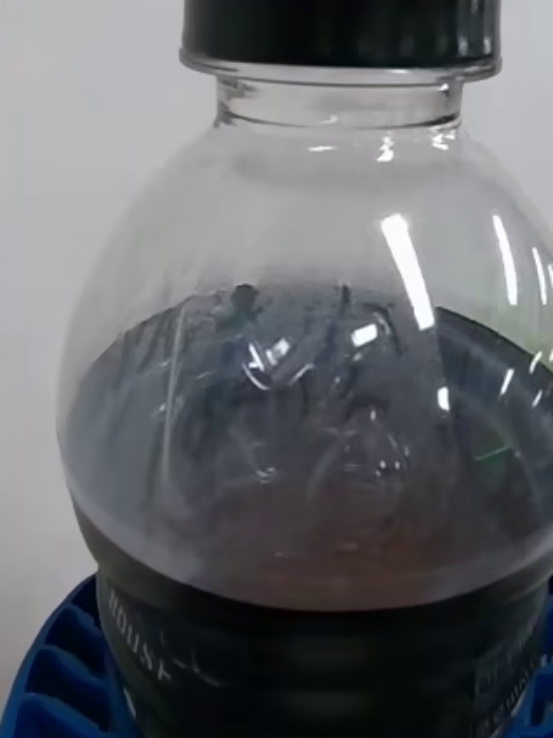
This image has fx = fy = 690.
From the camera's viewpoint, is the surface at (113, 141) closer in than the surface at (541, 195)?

yes

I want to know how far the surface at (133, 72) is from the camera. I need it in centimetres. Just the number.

25.6

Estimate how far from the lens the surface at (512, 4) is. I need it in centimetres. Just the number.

36.5

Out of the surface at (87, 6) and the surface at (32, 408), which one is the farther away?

surface at (32, 408)

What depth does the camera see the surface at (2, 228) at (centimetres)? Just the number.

25.1

